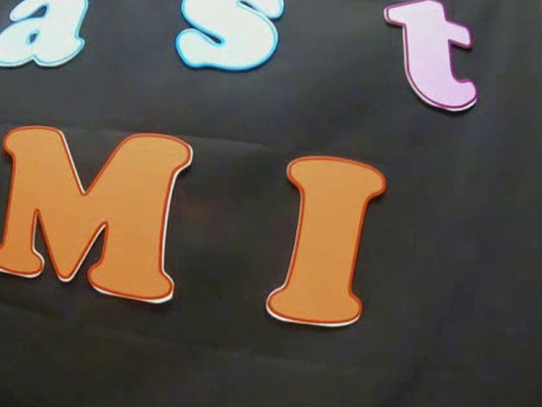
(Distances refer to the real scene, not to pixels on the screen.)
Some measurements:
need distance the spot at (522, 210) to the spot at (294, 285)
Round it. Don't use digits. forty-seven centimetres
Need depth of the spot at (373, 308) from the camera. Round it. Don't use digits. sixty-five centimetres
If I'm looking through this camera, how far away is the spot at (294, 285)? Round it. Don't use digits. sixty-five centimetres
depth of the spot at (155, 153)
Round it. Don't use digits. sixty-six centimetres
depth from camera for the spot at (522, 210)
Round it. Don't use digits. sixty-nine centimetres
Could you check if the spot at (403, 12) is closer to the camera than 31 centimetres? no
